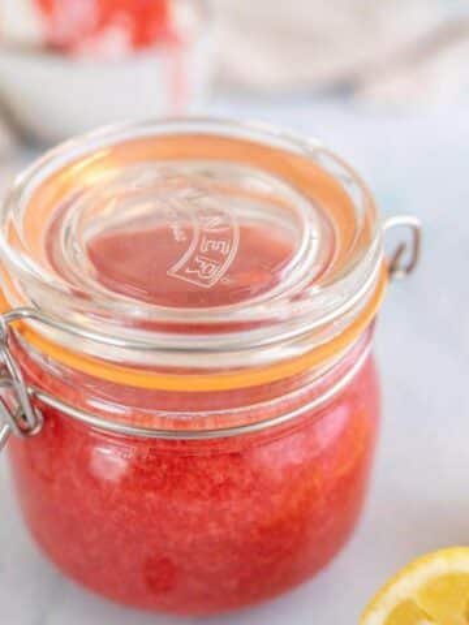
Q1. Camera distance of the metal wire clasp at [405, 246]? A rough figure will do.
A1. Estimated at 486 millimetres.

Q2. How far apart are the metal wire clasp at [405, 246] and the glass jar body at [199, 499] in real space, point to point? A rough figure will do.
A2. Roughly 117 millimetres in a straight line.

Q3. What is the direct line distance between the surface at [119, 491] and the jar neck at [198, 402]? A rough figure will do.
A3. About 33 millimetres.

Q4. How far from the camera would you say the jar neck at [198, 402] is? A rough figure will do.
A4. It's 406 millimetres away.

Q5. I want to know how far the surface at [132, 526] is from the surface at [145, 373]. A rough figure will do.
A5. About 45 millimetres, straight-line.

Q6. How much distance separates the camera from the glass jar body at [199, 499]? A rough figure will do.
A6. Its depth is about 412 millimetres.

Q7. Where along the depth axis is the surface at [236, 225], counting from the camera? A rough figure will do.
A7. Roughly 445 millimetres.

